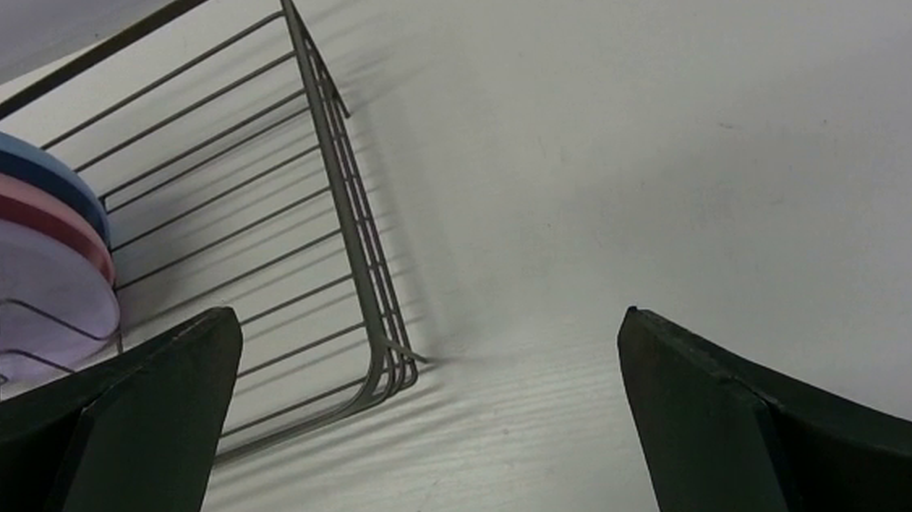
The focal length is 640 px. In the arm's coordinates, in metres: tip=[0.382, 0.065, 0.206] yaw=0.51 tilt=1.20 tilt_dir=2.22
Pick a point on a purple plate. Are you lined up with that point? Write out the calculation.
Purple plate: pixel (10, 277)
Where the gripper would land if it went straight down: (564, 392)
Error right in the picture ≈ -0.283 m
Error up in the picture ≈ 0.061 m
Picture right, in the arm's axes = (cos(yaw), sin(yaw)) = (cos(0.51), sin(0.51)) = (0.873, 0.488)
Picture up, in the arm's axes = (-sin(yaw), cos(yaw)) = (-0.488, 0.873)
Move = error right × picture right + error up × picture up = -0.283 × (0.873, 0.488) + 0.061 × (-0.488, 0.873) = (-0.277, -0.085) m
Goal = tip + move = (0.382, 0.065) + (-0.277, -0.085) = (0.105, -0.020) m
Length of the move = √((-0.277)² + (-0.085)²) = 0.290 m
Lined up (within 0.02 m)? 0.290 ≥ 0.02, so no
